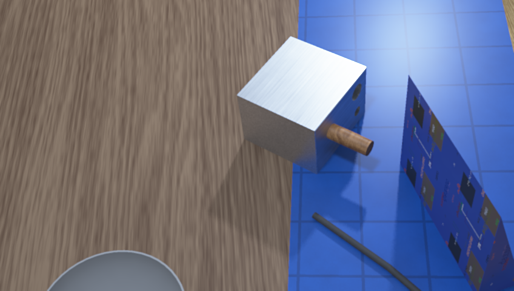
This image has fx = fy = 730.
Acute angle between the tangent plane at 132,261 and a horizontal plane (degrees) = 73
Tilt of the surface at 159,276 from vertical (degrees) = 25
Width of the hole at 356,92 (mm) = 16
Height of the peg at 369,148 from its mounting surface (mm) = 37
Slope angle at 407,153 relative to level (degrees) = 90
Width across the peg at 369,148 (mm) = 14
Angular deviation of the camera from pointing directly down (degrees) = 39
